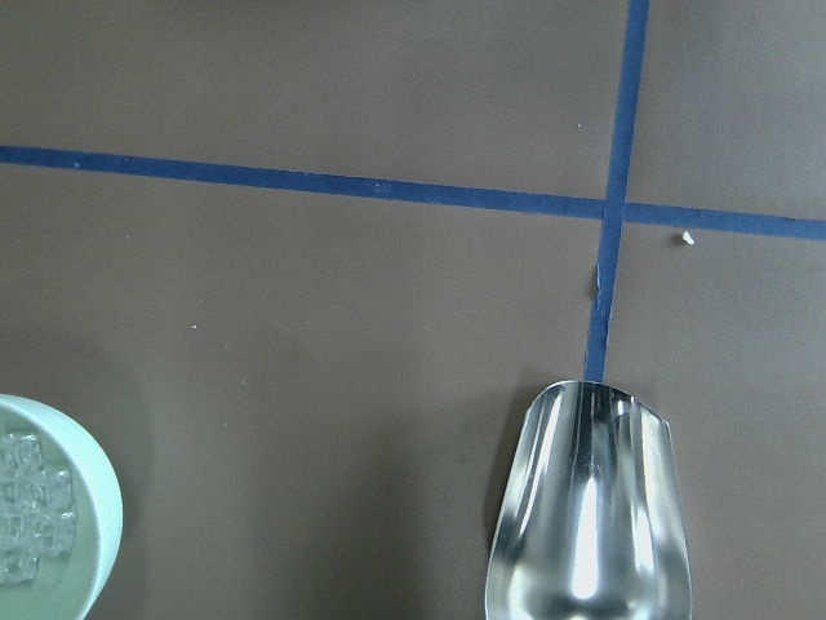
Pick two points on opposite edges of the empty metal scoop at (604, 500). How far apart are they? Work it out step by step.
True size ≈ 9.0 cm
Opposite edges: (502, 500), (680, 500)
Size in pixels = 680 - 502 = 178 px
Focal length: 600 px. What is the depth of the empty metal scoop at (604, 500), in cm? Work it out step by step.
Depth = focal length * true size / size in pixels = 600 * 9.0 / 178 = 30.3 cm
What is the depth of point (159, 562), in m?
0.332
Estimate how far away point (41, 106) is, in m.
0.324
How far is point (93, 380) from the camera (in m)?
0.330
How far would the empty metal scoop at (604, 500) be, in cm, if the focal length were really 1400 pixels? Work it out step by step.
Depth = focal length * true size / size in pixels = 1400 * 9.0 / 178 = 70.8 cm
